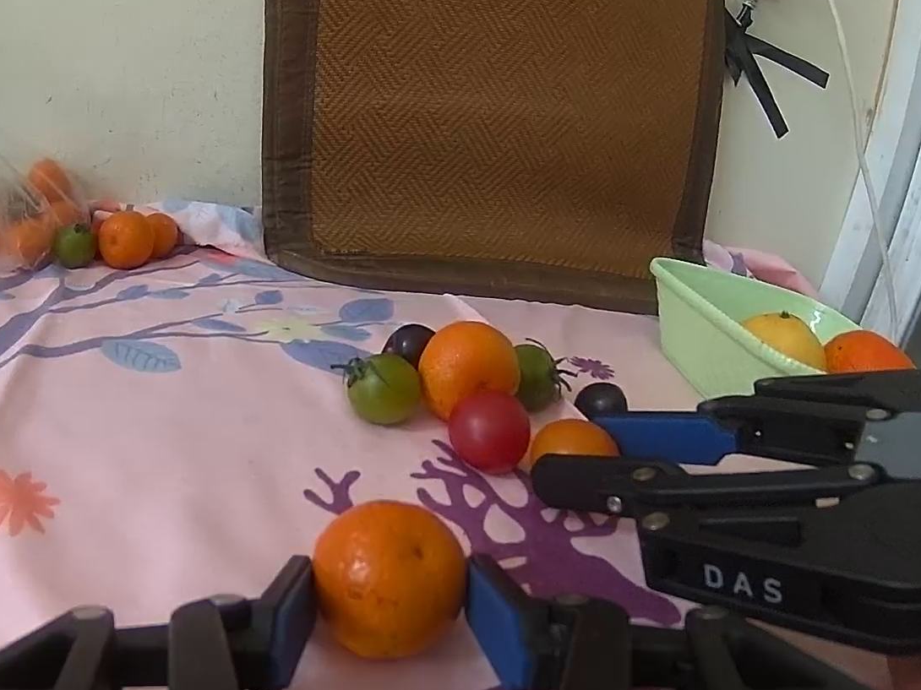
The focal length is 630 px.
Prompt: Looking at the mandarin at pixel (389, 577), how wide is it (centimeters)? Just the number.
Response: 3.4

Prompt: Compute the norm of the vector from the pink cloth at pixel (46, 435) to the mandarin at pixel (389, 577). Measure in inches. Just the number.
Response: 5.6

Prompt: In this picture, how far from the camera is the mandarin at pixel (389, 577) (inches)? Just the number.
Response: 5.2

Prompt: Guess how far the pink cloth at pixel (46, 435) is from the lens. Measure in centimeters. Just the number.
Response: 20.0

